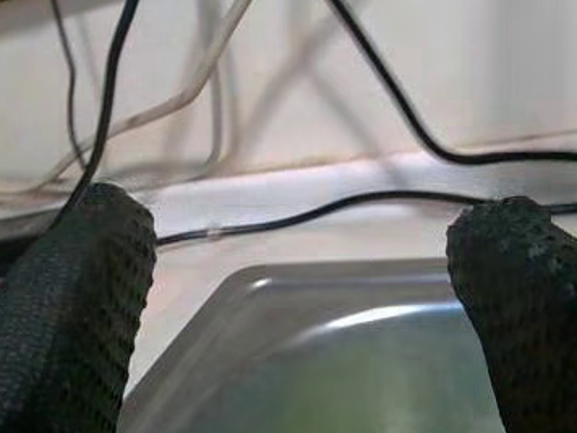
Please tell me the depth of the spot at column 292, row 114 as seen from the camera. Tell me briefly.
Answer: That's 43.8 cm.
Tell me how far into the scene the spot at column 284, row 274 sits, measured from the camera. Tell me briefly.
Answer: Its depth is about 38.4 cm.
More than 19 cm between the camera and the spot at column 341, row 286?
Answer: yes
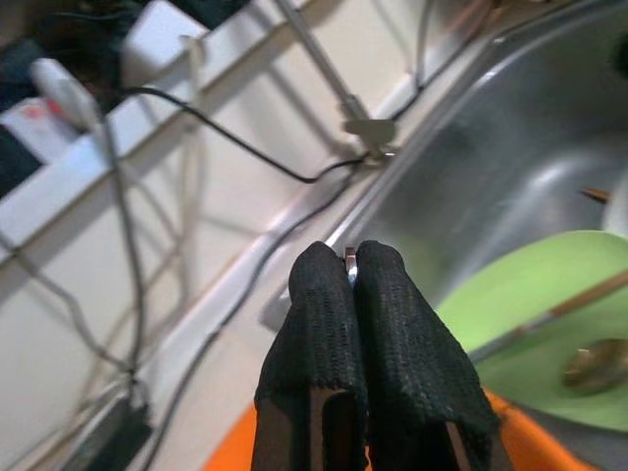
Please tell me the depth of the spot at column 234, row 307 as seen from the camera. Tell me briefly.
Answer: That's 46.7 cm.
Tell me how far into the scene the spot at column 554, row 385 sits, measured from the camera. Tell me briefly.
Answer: Its depth is about 34.7 cm.
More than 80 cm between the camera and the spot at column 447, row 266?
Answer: no
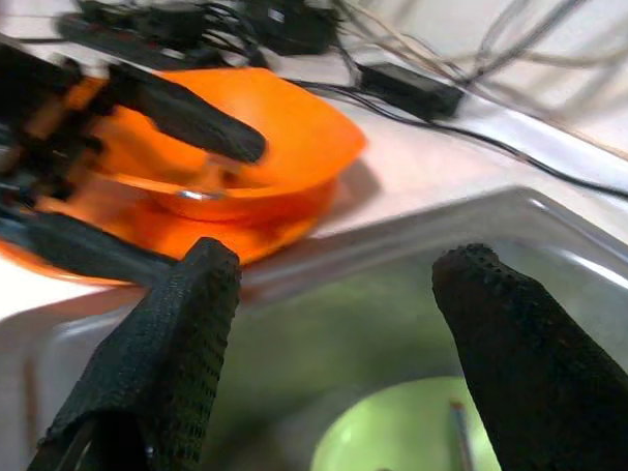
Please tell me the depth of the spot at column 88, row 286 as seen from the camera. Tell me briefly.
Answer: That's 21.7 cm.
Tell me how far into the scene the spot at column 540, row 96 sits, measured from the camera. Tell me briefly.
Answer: Its depth is about 43.2 cm.
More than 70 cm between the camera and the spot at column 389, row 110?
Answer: no
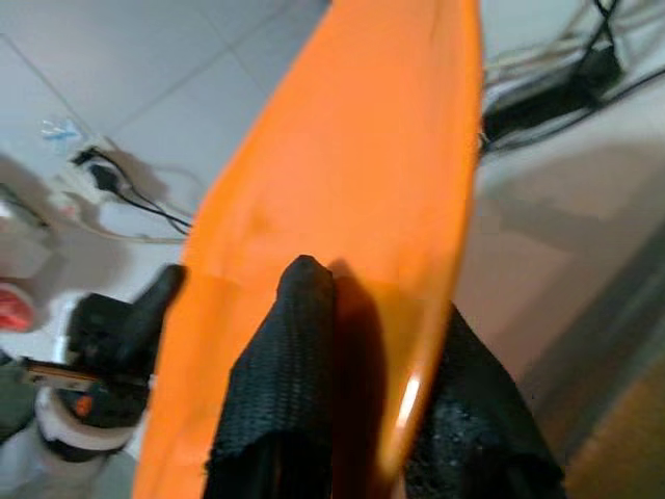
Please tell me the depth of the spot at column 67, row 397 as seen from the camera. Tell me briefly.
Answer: That's 25.0 cm.
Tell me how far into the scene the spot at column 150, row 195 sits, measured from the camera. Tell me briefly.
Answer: Its depth is about 75.4 cm.
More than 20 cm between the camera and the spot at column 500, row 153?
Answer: yes
